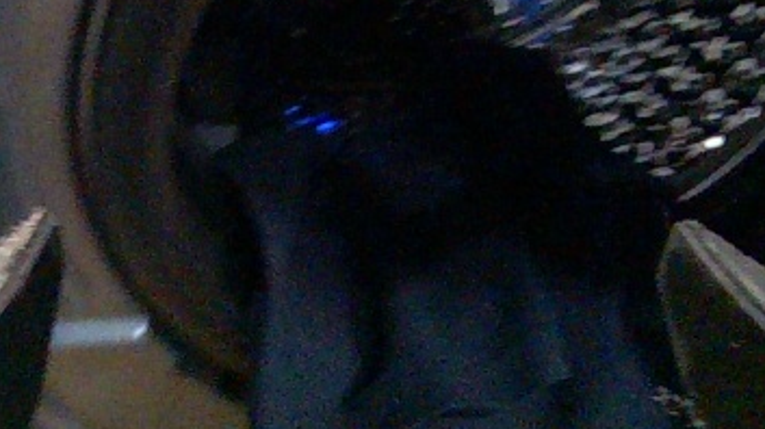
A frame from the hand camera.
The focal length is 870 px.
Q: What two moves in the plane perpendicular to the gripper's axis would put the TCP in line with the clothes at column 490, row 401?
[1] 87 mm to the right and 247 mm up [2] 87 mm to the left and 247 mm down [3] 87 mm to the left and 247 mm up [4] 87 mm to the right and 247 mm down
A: 4
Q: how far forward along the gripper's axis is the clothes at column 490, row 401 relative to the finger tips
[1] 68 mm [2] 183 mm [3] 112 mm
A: 2
